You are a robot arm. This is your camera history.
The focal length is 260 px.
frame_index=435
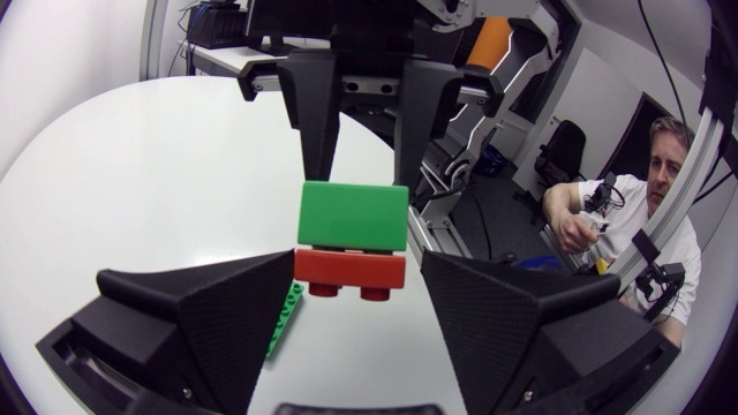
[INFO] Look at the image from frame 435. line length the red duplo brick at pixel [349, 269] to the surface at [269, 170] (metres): 0.404
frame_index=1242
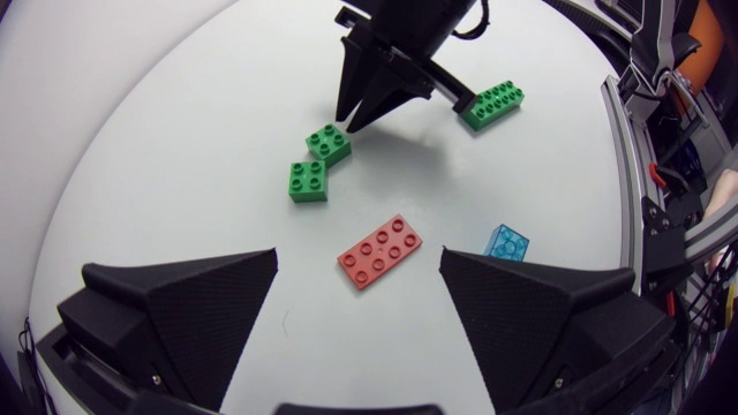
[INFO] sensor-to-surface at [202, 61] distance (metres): 0.372
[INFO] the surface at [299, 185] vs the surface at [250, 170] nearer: surface at [299, 185]
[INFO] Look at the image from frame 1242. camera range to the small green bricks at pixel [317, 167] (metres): 0.224
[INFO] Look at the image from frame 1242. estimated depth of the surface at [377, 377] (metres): 0.162
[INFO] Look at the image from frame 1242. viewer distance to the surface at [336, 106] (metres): 0.286
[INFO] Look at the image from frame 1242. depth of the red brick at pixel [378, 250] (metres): 0.200
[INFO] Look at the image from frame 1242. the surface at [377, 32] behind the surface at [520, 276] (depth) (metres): 0.130
